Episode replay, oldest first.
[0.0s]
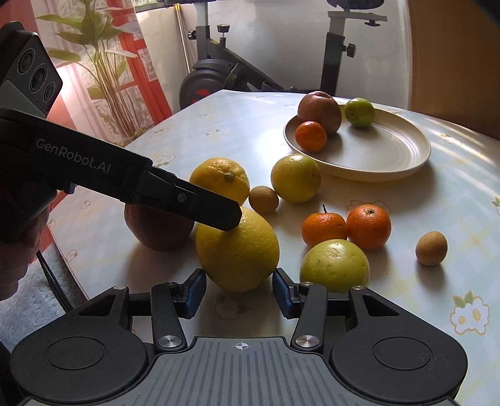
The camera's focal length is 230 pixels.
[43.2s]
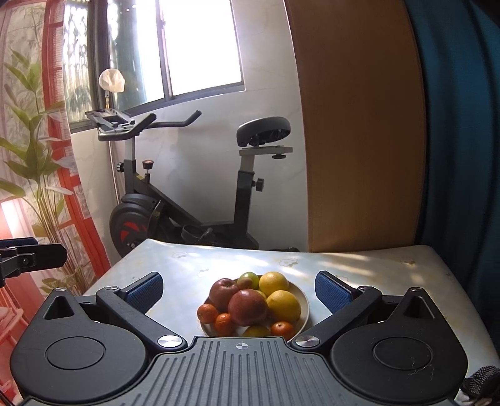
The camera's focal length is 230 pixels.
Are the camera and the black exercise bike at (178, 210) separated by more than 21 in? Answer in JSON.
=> {"estimate": true}
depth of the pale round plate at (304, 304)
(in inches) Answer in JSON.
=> {"estimate_in": 15.1}
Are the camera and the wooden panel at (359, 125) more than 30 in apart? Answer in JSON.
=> {"estimate": false}
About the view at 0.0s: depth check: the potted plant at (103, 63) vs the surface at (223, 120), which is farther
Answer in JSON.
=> {"estimate": "potted plant at (103, 63)"}
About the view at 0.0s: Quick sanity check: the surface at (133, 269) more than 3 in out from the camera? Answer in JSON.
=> {"estimate": true}
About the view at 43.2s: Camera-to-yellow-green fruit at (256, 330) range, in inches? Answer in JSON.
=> {"estimate_in": 12.7}
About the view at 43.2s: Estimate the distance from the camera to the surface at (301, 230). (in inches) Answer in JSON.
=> {"estimate_in": 48.6}
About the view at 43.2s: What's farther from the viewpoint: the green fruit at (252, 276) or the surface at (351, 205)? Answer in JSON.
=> {"estimate": "surface at (351, 205)"}
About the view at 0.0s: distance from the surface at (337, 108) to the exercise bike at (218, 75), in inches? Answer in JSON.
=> {"estimate_in": 32.9}
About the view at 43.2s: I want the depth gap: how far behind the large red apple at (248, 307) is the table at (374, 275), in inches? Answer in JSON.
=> {"estimate_in": 4.4}
